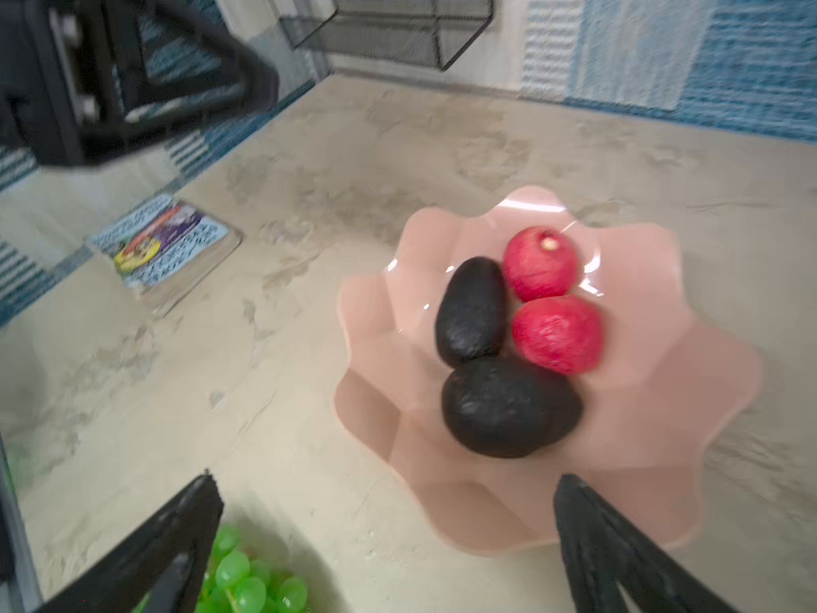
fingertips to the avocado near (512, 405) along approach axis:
9.0cm.
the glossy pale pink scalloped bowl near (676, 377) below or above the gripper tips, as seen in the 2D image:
Above.
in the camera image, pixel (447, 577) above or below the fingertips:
Below.
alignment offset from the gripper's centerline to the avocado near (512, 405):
7.5cm to the right, 5.2cm down.
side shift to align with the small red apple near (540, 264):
11.3cm to the right.
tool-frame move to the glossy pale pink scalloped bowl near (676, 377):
18.0cm to the right, 4.6cm down, 10.6cm forward.
